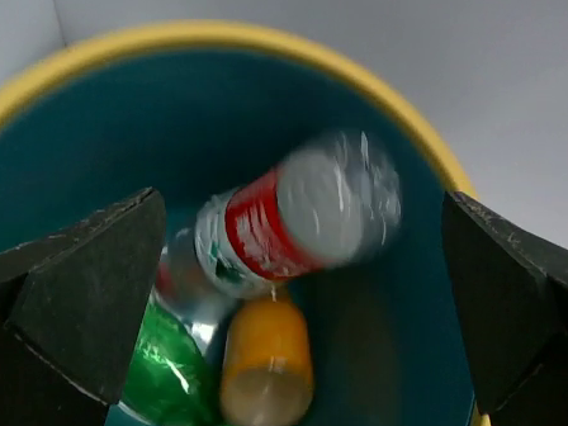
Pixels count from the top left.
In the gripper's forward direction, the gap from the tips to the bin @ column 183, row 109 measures 10.4 cm.
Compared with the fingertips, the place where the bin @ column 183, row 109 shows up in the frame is higher.
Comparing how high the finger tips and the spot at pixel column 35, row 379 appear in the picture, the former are higher.
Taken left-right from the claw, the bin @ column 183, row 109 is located 6.9 cm to the left.
